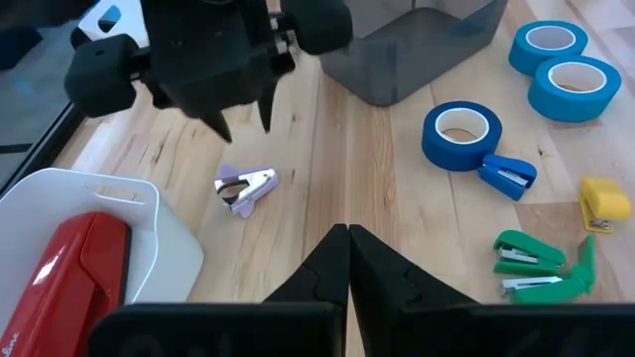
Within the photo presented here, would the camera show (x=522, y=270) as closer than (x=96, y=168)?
Yes

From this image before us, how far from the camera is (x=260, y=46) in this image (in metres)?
0.16

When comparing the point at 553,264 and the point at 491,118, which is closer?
the point at 553,264

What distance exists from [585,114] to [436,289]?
301 millimetres

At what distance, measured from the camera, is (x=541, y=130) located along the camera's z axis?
0.922 ft

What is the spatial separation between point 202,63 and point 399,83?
0.21 meters

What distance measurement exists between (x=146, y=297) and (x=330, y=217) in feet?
0.47

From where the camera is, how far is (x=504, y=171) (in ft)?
0.81

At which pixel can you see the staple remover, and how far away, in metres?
(244,186), 0.290 metres

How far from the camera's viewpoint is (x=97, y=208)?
10.62 inches

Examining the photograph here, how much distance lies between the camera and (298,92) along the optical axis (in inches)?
14.77

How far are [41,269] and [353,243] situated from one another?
0.25m

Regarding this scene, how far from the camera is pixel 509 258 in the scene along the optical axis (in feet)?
0.69

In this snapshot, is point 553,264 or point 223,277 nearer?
point 553,264

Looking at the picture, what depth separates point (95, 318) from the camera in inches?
9.09

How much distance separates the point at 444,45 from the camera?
31.3 centimetres

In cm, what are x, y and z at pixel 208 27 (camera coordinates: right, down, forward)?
(-5.4, -7.5, 15.5)

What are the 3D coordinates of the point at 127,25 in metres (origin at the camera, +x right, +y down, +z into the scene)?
(-0.289, -0.236, 0.478)
